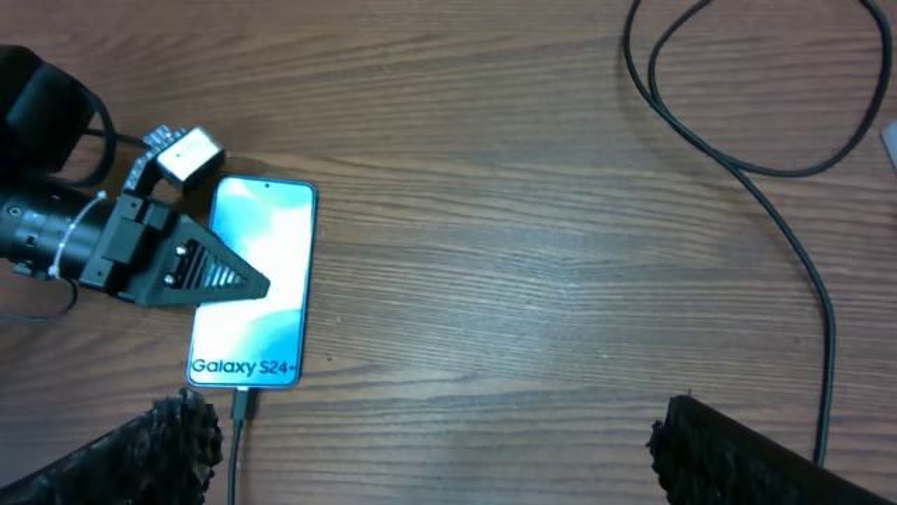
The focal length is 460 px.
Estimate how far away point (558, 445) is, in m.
0.308
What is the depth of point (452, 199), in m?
0.358
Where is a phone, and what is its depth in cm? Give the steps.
Position in the image: (247, 330)
Edges: (242, 386), (262, 178)
Span in pixels = √((262 - 242)² + (386 - 178)²) = 209 px
Real span ≈ 16.0 cm
Distance = focal length · real span / span in pixels = 460 · 16.0 / 209 = 35.2 cm
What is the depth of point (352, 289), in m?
0.350
